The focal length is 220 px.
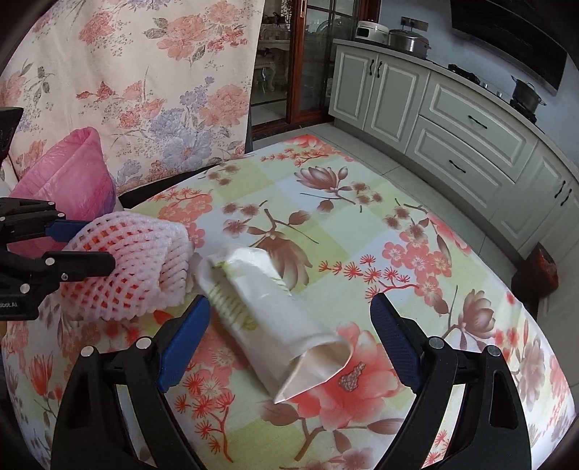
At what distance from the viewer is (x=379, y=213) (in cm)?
21.1

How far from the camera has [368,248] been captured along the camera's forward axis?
18.5 cm

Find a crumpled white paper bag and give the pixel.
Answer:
(268,318)

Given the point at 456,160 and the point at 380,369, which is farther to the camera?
the point at 456,160

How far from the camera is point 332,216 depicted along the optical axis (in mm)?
206

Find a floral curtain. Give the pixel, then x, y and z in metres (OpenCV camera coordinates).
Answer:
(145, 80), at (-0.301, -0.329, 0.297)

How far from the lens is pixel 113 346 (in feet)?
0.383

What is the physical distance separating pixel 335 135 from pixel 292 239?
169.7 cm

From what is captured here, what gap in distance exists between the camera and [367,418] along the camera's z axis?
101 millimetres

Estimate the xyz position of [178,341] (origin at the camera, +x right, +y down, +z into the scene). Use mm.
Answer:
(-45, 41, 74)

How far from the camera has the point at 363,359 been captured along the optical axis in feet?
0.419

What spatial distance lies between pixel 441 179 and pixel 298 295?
4.813 ft

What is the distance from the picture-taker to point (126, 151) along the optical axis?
0.376 metres

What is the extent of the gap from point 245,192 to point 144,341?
0.180m

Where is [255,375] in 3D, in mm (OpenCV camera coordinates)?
(-22, 86, 121)

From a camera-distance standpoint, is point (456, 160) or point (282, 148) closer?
point (282, 148)

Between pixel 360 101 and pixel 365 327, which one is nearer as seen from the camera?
pixel 365 327

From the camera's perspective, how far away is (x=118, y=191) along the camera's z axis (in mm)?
424

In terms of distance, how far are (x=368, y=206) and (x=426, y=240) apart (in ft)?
0.227
